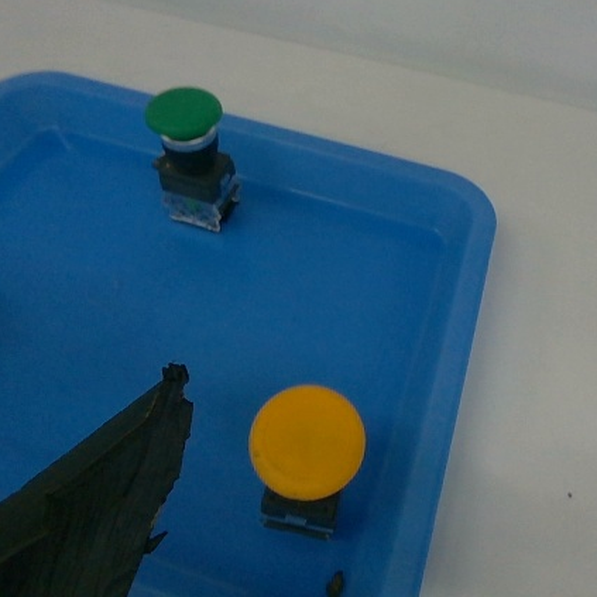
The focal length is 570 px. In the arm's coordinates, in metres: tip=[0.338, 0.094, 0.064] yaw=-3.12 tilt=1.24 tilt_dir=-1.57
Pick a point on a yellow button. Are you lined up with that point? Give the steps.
Yellow button: pixel (306, 441)
Spot straight below the gripper: (371, 582)
Gap right in the image: about -0.024 m
Gap up in the image: about 0.030 m
Image right, in the arm's axes = (cos(yaw), sin(yaw)) = (cos(-3.12), sin(-3.12)) = (-1.000, -0.022)
Image up, in the arm's axes = (-sin(yaw), cos(yaw)) = (0.022, -1.000)
Move = gap right * image right + gap up * image up = -0.024 * (-1.000, -0.022) + 0.030 * (0.022, -1.000) = (0.025, -0.029) m
New position = tip + move = (0.338, 0.094) + (0.025, -0.029) = (0.363, 0.065) m
Length of the move = sqrt(0.025^2 + (-0.029)^2) = 0.038 m
Lined up (within 0.02 m)? 0.038 >= 0.02, so no
